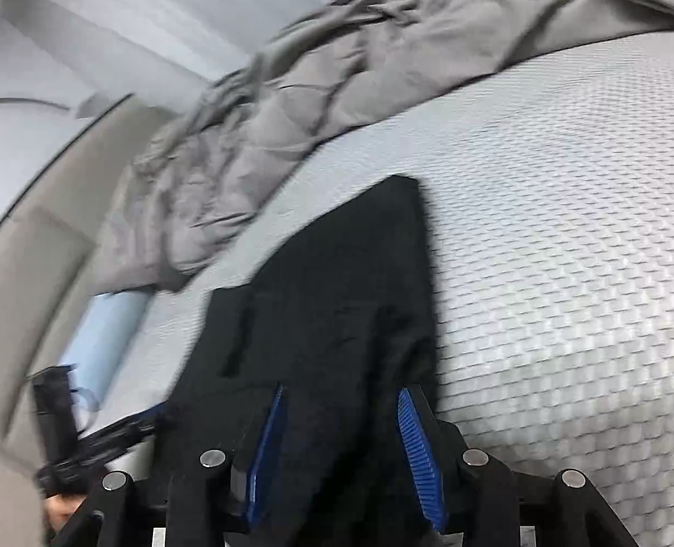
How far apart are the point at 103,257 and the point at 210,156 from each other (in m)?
0.44

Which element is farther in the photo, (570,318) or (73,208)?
(73,208)

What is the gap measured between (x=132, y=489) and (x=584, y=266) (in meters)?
0.22

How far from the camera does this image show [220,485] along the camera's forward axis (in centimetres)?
6.5

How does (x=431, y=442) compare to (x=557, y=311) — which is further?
(x=557, y=311)

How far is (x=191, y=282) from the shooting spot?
25.92 inches

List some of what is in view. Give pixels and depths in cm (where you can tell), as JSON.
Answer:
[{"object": "mattress", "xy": [601, 287], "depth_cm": 14.0}, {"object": "pants", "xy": [336, 287]}]

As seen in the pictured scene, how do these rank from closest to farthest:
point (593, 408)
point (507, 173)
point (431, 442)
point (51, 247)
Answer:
1. point (431, 442)
2. point (593, 408)
3. point (507, 173)
4. point (51, 247)

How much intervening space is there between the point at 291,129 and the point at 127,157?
140.8 centimetres

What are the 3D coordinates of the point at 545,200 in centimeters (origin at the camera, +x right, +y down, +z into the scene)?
(14.4, -5.4, 20.1)

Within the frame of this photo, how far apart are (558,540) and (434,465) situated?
0.121 feet

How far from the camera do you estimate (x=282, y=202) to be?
1.850ft

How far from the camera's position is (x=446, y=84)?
1.360 feet

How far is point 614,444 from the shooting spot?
0.09 meters

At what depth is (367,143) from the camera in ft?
1.58

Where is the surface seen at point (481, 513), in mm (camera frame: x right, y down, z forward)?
(29, 47, 50)

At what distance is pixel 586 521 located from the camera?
0.04 metres

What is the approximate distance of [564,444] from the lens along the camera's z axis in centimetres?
11.1
